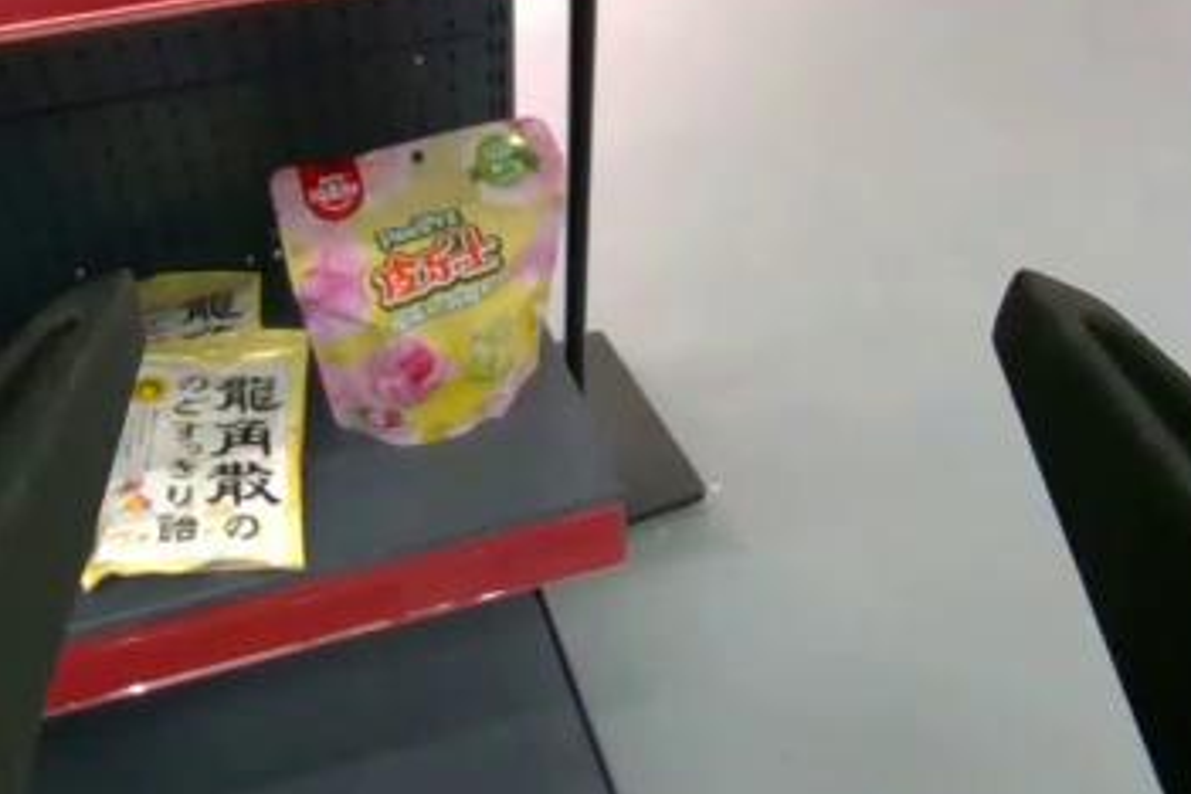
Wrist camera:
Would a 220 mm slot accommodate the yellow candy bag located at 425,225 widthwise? yes
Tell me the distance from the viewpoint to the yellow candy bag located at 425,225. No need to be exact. approx. 66 cm
